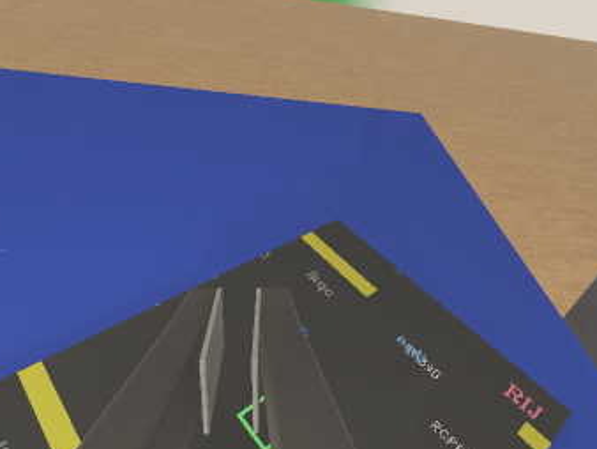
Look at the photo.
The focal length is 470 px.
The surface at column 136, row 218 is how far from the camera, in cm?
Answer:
23.1
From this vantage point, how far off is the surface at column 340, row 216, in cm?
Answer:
26.3
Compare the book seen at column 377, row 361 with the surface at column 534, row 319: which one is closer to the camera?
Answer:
book seen at column 377, row 361
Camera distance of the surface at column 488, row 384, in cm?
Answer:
18.7
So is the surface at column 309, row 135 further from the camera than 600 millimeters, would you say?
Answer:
No.
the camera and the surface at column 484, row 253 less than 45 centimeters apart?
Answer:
Yes.
